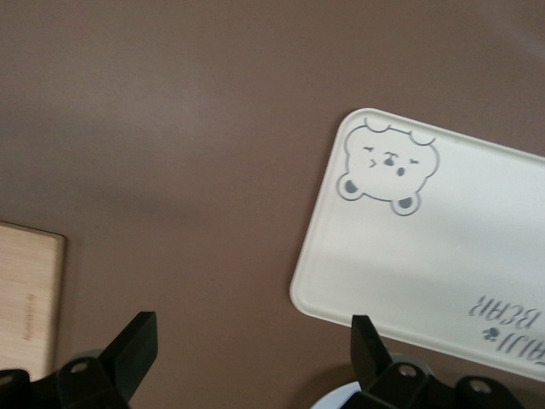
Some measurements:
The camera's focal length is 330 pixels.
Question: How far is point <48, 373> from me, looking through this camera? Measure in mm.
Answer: approx. 462mm

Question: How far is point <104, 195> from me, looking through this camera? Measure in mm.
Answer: approx. 426mm

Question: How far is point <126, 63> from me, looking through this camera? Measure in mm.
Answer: approx. 399mm

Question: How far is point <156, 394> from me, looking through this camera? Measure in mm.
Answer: approx. 466mm

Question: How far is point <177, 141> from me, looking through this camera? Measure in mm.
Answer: approx. 410mm

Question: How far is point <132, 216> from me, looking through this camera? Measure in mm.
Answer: approx. 428mm

